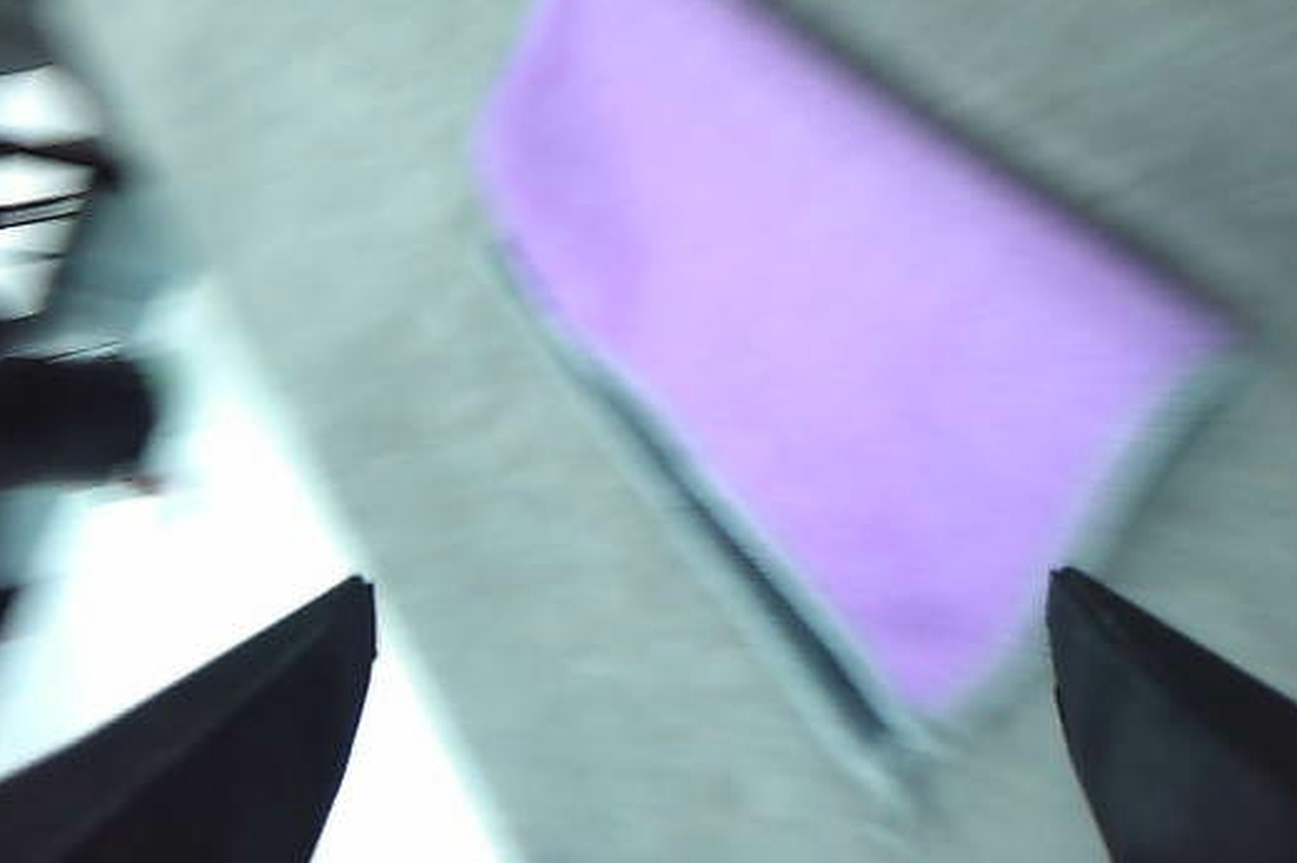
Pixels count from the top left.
Query: How wide do my fingers need to spread to hold the clothes at pixel column 844, row 320? Answer in centimetres. Reply in plain English.
Result: roughly 10.6 centimeters
Query: How far from the camera would you say the clothes at pixel column 844, row 320 is? Answer in centimetres. Reply in plain English.
Result: 27.5 centimeters from the camera.
